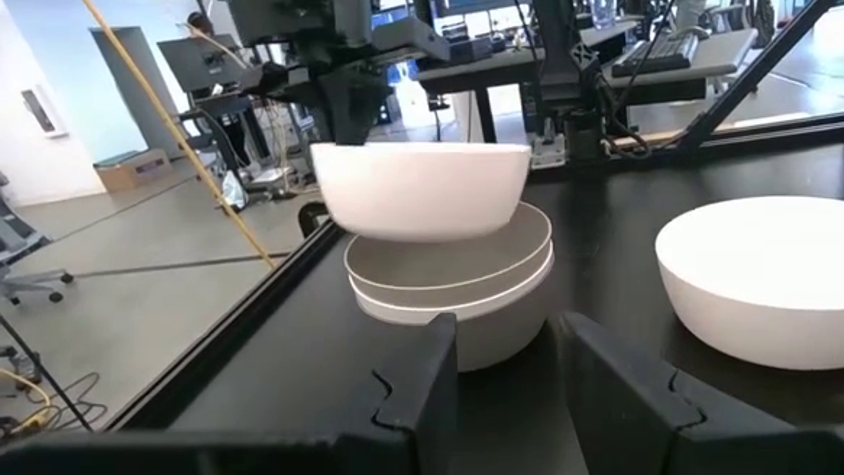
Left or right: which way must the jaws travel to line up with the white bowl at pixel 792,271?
right

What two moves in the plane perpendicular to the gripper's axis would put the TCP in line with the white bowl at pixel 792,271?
24.0 centimetres to the right and 7.9 centimetres down

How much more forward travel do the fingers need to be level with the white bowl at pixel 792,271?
23.6 centimetres

